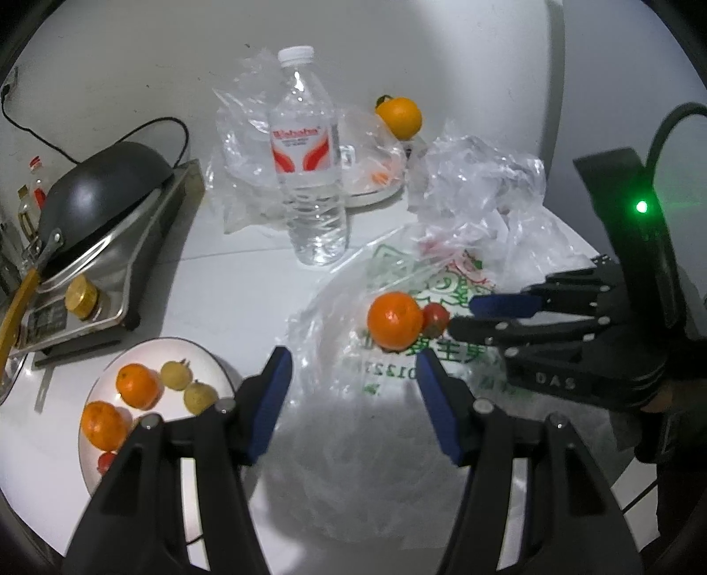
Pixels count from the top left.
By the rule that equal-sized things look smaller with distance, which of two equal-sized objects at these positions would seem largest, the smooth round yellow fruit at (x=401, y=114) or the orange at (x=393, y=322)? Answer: The orange.
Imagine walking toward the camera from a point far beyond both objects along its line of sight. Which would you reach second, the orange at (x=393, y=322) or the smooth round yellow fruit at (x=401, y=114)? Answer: The orange.
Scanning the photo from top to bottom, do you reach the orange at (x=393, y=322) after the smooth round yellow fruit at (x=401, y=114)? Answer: Yes.
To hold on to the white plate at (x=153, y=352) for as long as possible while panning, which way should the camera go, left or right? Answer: Left.
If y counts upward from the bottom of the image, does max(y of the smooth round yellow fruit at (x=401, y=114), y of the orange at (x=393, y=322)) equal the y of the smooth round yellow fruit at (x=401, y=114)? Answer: Yes.
